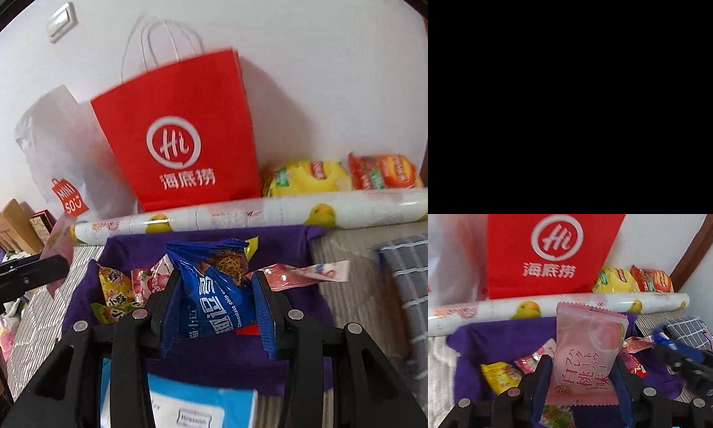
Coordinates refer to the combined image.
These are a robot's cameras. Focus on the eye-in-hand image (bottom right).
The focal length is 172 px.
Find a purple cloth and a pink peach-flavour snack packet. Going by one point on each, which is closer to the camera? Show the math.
Purple cloth: pixel (500, 334), depth ≈ 25.4 cm
Pink peach-flavour snack packet: pixel (584, 345), depth ≈ 10.6 cm
Comparison: 10.6 < 25.4
Closer: pink peach-flavour snack packet
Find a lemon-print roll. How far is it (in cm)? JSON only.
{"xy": [528, 312], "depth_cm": 26.8}
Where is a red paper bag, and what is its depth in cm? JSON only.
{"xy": [553, 234], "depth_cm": 24.3}
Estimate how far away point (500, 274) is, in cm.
26.4
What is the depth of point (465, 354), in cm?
19.0
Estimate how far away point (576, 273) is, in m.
0.32
